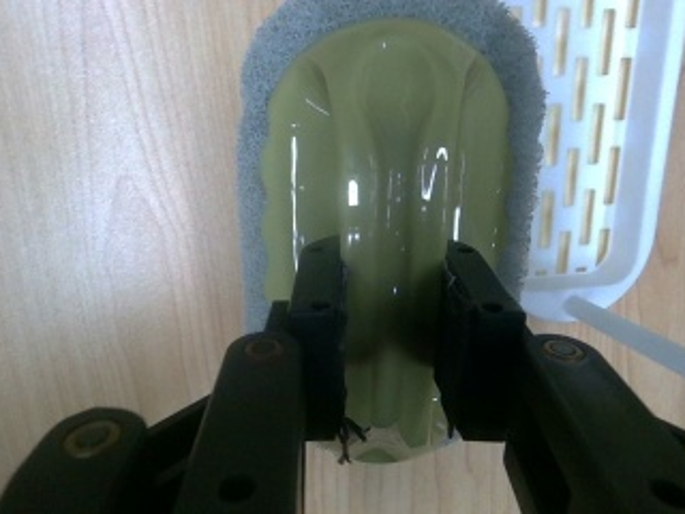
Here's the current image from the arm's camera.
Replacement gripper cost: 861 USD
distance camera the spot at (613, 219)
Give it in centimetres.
18.5

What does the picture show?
The picture shows a black robotic gripper at the green handle of a scrubbing sponge, beside a white slotted item on a wooden surface.

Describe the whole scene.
A black two-fingered gripper is positioned around the glossy green handle of a scrubbing sponge with a grey-blue pad. The sponge is on a pale wood-grain surface. To the right is part of a white plastic basket or rack with slots and a handle.

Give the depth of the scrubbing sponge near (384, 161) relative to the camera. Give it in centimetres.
8.9

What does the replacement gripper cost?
The replacement gripper costs 861 USD.

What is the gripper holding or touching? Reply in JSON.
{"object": "green handle of a scrubbing sponge"}

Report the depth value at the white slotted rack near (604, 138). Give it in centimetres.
17.6

